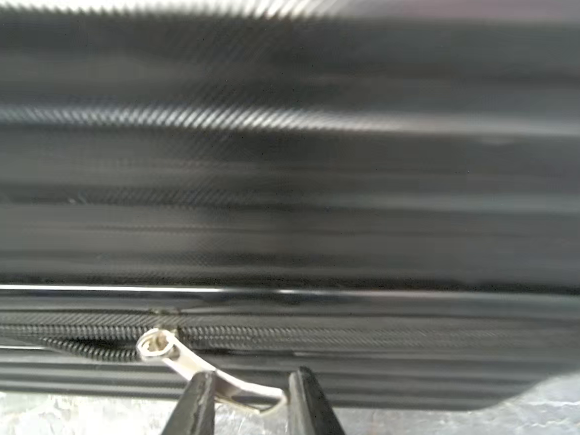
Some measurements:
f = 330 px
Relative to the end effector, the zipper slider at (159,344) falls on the left.
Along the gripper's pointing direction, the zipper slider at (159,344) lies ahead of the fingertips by 1.3 cm.
